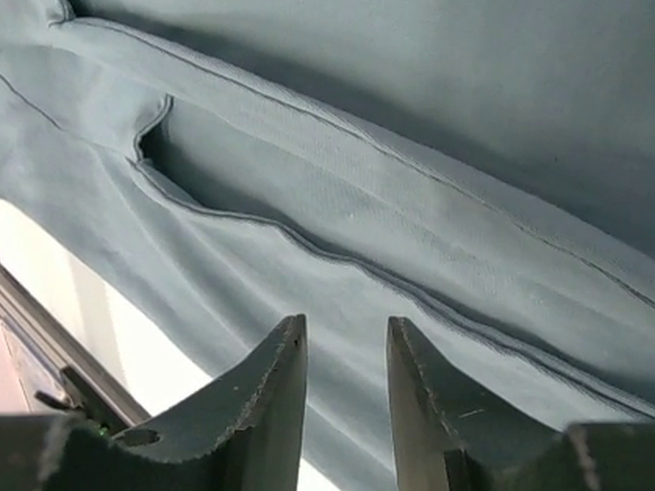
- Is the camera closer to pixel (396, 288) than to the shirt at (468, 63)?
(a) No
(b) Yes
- (a) No
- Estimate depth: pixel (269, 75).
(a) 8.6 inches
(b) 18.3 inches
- (a) 8.6 inches
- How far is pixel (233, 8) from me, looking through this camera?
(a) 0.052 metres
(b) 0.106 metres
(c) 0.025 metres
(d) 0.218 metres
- (d) 0.218 metres
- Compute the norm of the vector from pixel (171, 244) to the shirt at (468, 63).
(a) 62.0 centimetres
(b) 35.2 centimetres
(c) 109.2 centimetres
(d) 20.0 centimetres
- (d) 20.0 centimetres
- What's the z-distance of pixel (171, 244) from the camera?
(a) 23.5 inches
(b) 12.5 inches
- (b) 12.5 inches
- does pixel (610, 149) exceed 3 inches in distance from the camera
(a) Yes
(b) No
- (a) Yes
